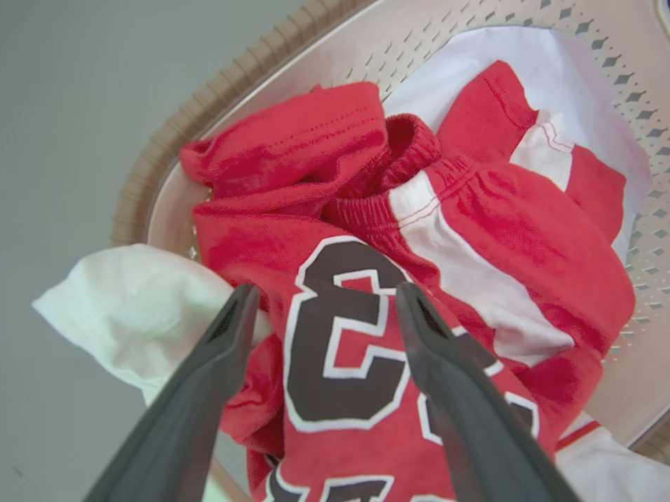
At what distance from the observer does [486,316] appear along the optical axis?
15.4 centimetres

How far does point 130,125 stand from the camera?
26.7cm

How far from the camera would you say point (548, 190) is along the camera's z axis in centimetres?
16.8

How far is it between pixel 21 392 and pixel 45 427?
0.035 meters

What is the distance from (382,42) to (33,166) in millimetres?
278

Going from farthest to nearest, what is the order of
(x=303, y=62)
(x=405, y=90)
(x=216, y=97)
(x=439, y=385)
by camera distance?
(x=405, y=90), (x=303, y=62), (x=216, y=97), (x=439, y=385)

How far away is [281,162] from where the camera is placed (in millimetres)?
137

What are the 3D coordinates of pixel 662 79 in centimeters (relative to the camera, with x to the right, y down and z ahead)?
(17.8, -9.3, 18.6)

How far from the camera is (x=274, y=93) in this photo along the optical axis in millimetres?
149

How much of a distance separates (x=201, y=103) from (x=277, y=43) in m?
0.039

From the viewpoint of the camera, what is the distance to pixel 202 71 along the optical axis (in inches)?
10.77

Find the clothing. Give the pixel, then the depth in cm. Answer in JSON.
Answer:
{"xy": [480, 230], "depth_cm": 15.3}

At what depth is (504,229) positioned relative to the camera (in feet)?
0.507

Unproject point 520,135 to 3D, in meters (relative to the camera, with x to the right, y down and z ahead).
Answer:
(0.112, -0.070, 0.212)

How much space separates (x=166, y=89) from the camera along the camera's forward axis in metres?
0.271

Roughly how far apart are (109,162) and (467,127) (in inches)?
10.43

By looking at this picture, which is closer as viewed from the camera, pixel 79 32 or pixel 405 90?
pixel 405 90

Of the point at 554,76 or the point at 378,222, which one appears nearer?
the point at 378,222
